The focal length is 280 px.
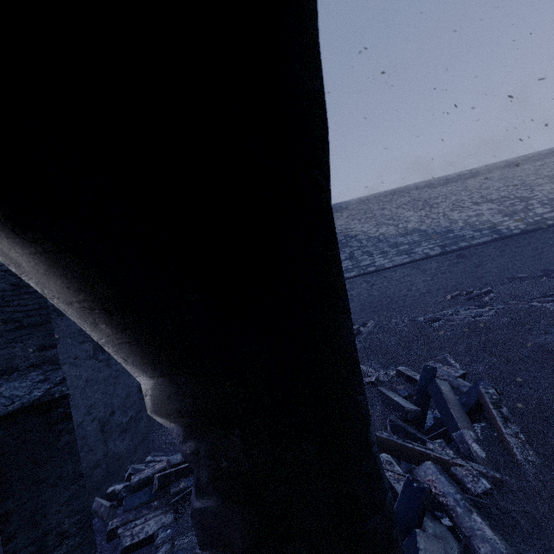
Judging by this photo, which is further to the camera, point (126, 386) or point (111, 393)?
point (126, 386)

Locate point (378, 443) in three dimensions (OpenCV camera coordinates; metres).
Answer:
(1.21, 1.98, 3.28)

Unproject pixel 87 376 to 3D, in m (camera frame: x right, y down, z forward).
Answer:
(-3.29, 1.72, 4.82)

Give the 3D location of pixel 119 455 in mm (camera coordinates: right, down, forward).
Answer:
(-2878, 3257, 5047)

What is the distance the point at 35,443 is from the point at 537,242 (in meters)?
22.0

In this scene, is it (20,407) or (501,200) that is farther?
(501,200)

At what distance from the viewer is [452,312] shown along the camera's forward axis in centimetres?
1195

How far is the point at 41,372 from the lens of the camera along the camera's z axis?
2.84 metres

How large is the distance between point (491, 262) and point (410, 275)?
4629mm

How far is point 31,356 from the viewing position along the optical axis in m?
2.84

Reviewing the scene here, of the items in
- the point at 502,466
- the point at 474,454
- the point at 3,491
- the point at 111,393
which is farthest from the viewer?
the point at 111,393

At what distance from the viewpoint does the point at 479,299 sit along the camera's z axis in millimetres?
12438

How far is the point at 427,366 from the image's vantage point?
186 inches

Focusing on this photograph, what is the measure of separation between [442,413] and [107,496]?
17.6 ft

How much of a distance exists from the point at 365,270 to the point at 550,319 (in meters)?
9.23

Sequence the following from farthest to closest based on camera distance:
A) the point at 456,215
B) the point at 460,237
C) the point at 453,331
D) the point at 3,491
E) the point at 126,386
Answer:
the point at 456,215, the point at 460,237, the point at 453,331, the point at 126,386, the point at 3,491

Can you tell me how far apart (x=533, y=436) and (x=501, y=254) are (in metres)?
16.6

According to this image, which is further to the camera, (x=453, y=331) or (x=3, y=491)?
(x=453, y=331)

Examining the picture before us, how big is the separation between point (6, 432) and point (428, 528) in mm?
3722

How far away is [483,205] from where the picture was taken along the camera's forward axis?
18484 mm

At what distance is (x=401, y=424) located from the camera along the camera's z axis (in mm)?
3916

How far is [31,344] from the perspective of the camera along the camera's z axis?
287 centimetres

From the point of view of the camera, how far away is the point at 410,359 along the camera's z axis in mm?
6504
